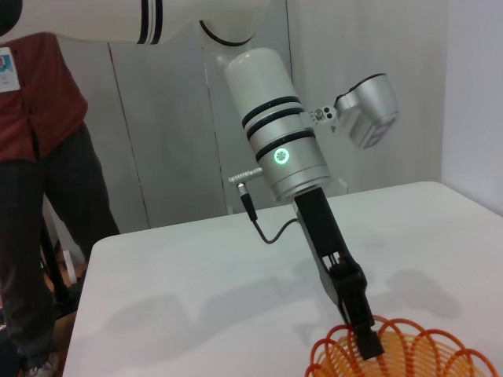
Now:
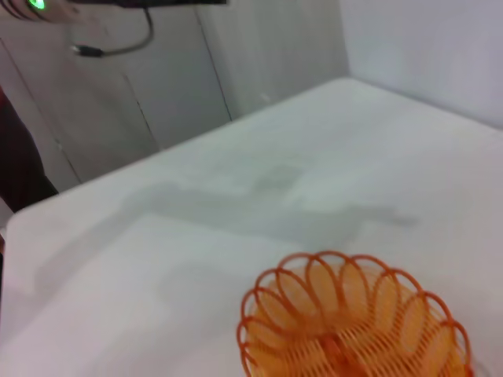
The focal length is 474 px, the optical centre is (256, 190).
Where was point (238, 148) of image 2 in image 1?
hidden
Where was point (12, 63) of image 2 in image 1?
[121, 103]
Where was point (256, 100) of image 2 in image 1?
[332, 183]
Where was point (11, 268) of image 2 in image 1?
[89, 285]
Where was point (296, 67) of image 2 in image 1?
[381, 161]
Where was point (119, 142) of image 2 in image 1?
[192, 193]
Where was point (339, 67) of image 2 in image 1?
[426, 171]
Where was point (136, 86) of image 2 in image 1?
[222, 146]
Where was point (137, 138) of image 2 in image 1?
[210, 193]
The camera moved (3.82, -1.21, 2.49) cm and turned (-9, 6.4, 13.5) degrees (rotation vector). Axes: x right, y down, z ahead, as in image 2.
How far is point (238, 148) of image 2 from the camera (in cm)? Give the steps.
In image 1: hidden, so can't triangulate
Depth ≈ 71.7 cm
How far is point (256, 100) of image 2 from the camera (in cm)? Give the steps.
In image 1: (332, 183)
Lens distortion: small
Without the rotation = (332, 183) rotated by (9, -6.4, -13.5) degrees = (267, 97)
Disparity in x = 267 − 256 = 11 px
Pixels from centre = 267 − 256 = 11 px
Depth = (focal length × move right − pixels from centre × move ahead) ÷ disparity = (474 × 3.82 − 11 × 2.49) ÷ 11 = (1810.68 − 27.39) ÷ 11 = 1783.29 ÷ 11 = 162.1 cm
